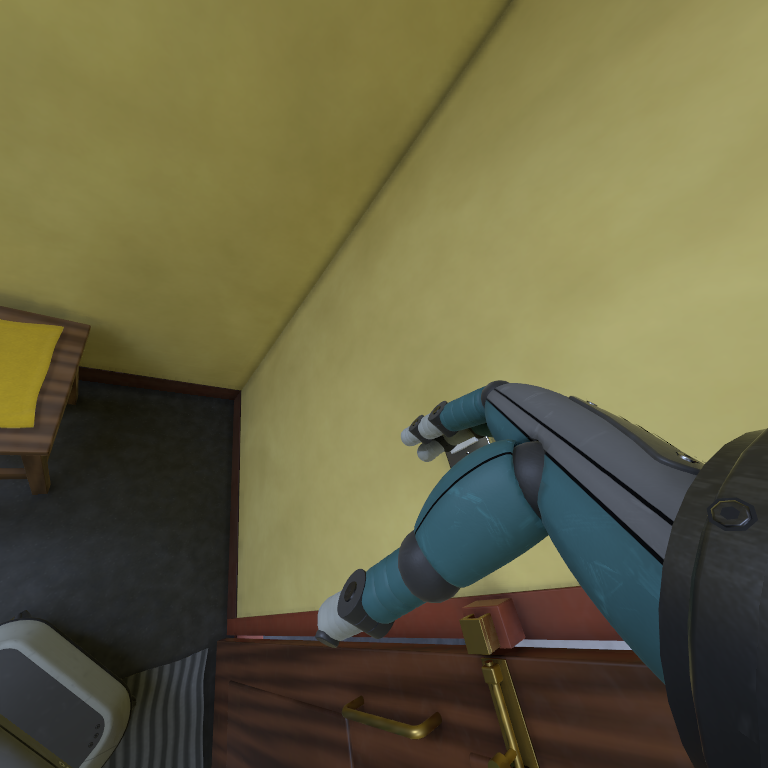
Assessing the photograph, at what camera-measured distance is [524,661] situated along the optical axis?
0.35 m

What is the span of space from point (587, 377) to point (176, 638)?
1467mm

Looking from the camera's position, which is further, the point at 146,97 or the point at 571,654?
the point at 146,97

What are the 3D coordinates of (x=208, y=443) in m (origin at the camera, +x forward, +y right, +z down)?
(1.423, -0.819, 0.278)

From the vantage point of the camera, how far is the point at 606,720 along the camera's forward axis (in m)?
0.29

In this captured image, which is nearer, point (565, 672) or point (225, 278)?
point (565, 672)

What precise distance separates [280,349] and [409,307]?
2.410 ft

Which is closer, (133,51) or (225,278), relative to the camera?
(133,51)

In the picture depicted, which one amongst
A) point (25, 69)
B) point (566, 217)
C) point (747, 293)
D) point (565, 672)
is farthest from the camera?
point (25, 69)

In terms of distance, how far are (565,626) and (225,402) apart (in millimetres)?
1606

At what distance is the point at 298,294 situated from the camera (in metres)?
1.10

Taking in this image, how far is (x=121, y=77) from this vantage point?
1.888 ft

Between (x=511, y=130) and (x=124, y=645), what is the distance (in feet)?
5.61

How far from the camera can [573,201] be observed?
438 mm

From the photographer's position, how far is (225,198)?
78.8cm

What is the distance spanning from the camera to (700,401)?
0.31 m

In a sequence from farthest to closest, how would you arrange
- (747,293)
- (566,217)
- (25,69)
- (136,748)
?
(136,748) > (25,69) > (566,217) > (747,293)

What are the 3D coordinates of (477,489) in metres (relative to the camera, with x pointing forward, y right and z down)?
(0.072, 0.022, 0.025)

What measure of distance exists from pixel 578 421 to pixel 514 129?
26.83 inches

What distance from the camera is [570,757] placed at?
303 millimetres

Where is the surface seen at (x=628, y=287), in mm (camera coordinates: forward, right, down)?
(369, 296, -117)

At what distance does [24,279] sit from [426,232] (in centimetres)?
111.9

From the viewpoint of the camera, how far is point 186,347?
1214mm
